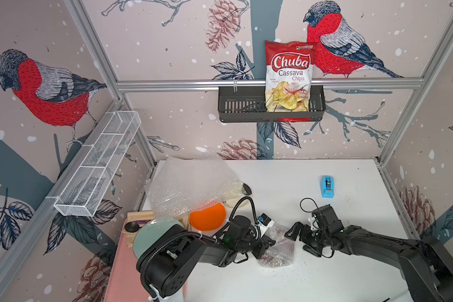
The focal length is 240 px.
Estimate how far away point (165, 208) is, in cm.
98.8
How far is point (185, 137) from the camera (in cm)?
116.4
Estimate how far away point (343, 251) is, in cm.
68.5
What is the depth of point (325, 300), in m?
0.828
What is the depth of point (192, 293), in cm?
83.7
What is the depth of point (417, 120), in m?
1.015
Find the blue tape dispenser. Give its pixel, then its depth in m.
(328, 185), 1.080 m
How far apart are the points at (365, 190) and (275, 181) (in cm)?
41.6
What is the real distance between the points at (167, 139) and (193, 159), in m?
0.156
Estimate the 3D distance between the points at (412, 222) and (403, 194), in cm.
13.5
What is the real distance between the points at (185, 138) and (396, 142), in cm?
101.1
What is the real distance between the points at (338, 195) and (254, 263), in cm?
48.7
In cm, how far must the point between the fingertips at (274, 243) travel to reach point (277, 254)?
6.3
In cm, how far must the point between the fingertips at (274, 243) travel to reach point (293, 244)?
7.4
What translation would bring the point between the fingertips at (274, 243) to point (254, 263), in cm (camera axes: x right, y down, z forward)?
-7.5, 6.9, -1.6
